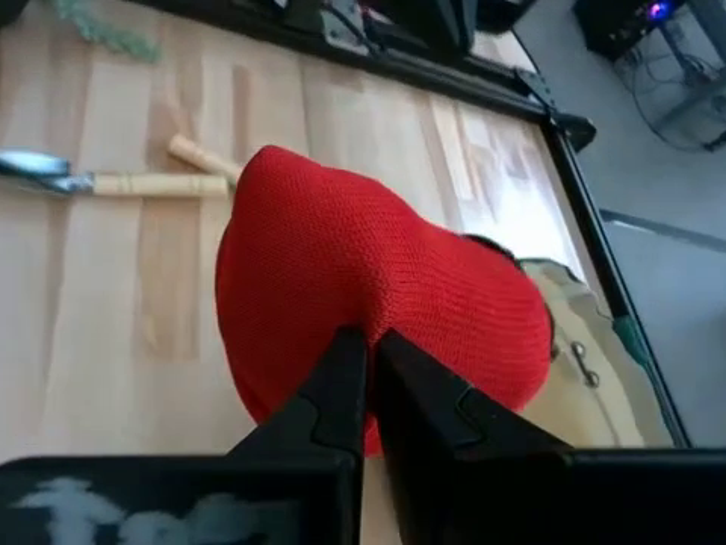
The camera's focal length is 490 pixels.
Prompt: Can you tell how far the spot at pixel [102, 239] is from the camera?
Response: 32.0 centimeters

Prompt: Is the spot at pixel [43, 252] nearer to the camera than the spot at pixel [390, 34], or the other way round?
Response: The spot at pixel [43, 252]

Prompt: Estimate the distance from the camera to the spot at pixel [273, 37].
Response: 48.0 centimeters

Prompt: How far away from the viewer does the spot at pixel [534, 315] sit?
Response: 15.0 centimeters

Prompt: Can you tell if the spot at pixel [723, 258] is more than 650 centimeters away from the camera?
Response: No

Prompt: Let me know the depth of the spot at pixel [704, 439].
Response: 196.2 centimeters

